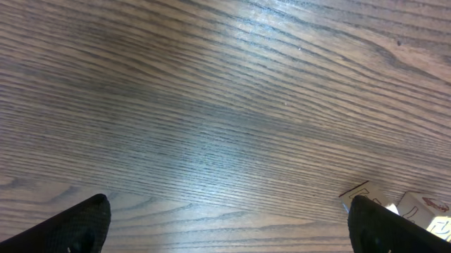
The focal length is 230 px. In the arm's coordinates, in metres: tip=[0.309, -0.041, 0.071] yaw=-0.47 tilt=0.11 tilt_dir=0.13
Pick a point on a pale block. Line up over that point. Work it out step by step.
Pale block: pixel (367, 190)
Where the gripper would land: (216, 130)
Offset right in the picture: about 0.131 m
Offset up in the picture: about -0.057 m
Picture right, in the arm's axes = (cos(yaw), sin(yaw)) = (cos(-0.47), sin(-0.47)) = (0.892, -0.453)
Picture up, in the arm's axes = (-sin(yaw), cos(yaw)) = (0.453, 0.892)
Move = offset right * picture right + offset up * picture up = 0.131 * (0.892, -0.453) + (-0.057) * (0.453, 0.892) = (0.091, -0.110) m
Goal = tip + move = (0.309, -0.041) + (0.091, -0.110) = (0.400, -0.151) m
Length of the move = sqrt(0.091^2 + (-0.110)^2) = 0.143 m
Lined up before the move (within 0.02 m)? 0.143 >= 0.02, so no
